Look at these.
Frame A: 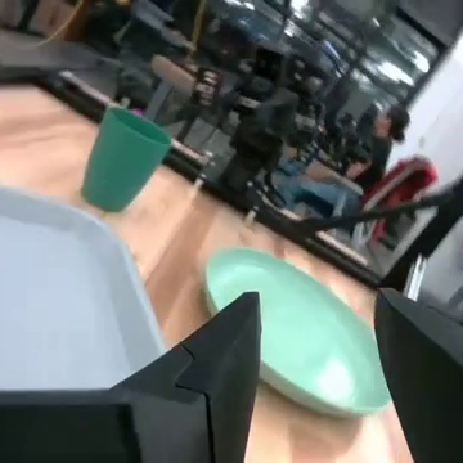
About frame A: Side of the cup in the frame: left.
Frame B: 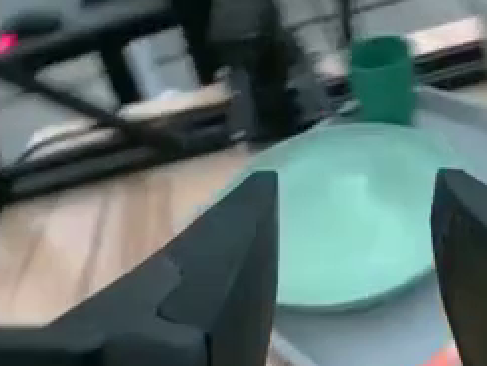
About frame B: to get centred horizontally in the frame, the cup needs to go left.
